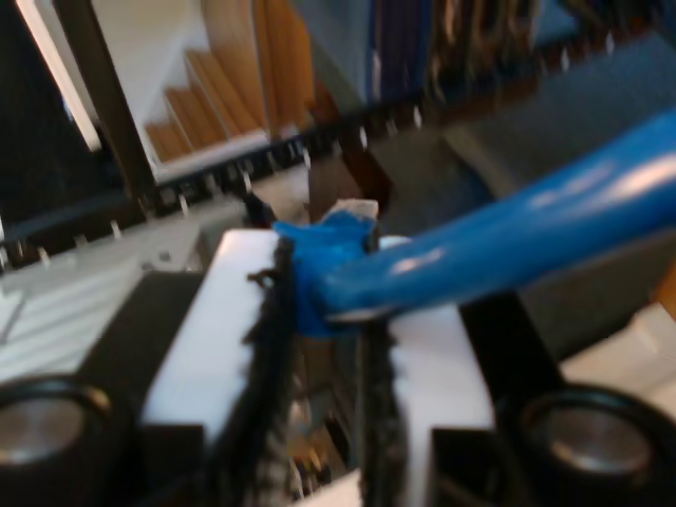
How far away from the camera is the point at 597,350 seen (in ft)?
5.851

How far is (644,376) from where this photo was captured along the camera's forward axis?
5.724ft

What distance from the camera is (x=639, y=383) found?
5.662ft

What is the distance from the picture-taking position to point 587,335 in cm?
170.8

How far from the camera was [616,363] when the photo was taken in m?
1.759

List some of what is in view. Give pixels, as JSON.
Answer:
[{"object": "blue cable", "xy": [507, 243]}]

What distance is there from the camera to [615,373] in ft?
5.698
